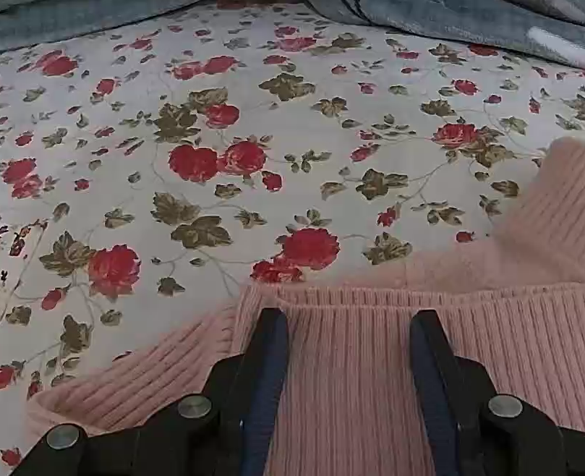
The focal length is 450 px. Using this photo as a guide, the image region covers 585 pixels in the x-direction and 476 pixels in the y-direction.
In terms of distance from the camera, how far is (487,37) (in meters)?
0.234

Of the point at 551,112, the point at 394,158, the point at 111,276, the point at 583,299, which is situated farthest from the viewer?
the point at 551,112

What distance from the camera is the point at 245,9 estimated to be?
276 millimetres

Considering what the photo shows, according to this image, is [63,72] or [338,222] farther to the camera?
[63,72]

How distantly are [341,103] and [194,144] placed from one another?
0.073 m

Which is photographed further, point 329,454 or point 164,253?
point 164,253

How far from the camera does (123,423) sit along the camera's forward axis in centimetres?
10.4

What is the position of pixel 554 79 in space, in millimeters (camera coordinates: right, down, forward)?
(156, -95, 222)

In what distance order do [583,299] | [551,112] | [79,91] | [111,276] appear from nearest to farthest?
1. [583,299]
2. [111,276]
3. [551,112]
4. [79,91]

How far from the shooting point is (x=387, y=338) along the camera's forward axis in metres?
0.119

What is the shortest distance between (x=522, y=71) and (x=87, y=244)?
9.67 inches

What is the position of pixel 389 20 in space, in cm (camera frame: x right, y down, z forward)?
(5.7, -13.3, 24.6)

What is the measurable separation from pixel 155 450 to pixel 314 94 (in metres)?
0.184

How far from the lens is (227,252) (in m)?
0.155

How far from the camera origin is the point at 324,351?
118 millimetres

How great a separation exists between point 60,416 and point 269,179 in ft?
0.388

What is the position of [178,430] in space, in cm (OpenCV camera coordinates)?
(-2.1, 3.5, 7.3)

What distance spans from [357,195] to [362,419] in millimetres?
91

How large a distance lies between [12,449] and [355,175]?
0.161 meters

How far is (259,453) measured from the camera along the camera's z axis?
0.260ft

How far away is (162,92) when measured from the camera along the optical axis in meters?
0.219

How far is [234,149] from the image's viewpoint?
19.1 centimetres
